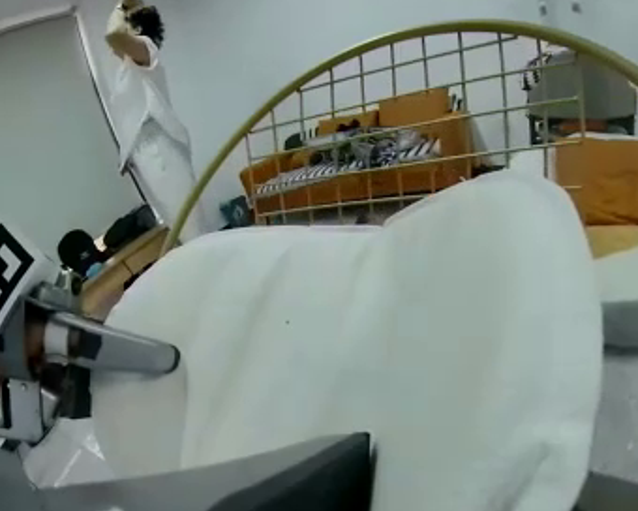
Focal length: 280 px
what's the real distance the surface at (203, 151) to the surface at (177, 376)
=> 287.5 cm
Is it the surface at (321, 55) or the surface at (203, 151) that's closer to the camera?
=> the surface at (321, 55)
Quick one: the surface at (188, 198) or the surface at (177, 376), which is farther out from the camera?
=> the surface at (188, 198)
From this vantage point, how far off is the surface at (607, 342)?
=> 46.1 cm
